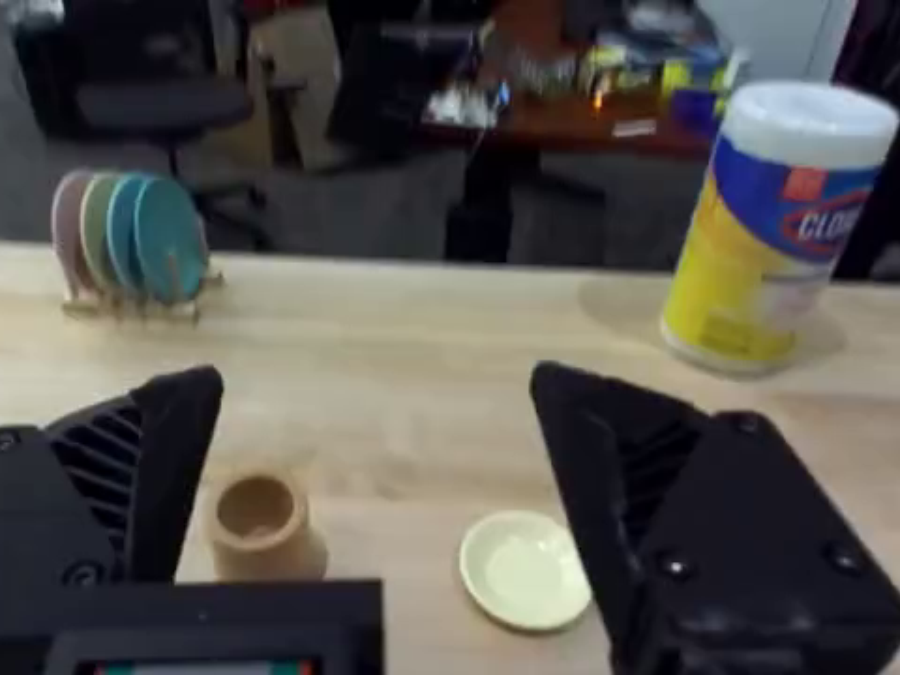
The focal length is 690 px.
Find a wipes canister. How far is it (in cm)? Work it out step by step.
Position in the image: (775, 225)
Opposite edges: (709, 366), (825, 85)
Span in the image = sqrt((825 - 709)^2 + (366 - 85)^2) = 304 px
Physical span: about 22.9 cm
Distance from the camera = focal length * physical span / span in the image = 690 * 22.9 / 304 = 52.0 cm
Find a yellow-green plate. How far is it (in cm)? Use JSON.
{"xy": [527, 567], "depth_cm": 41.7}
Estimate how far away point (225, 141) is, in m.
3.212
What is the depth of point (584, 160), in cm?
321.7
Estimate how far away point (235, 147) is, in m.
3.191
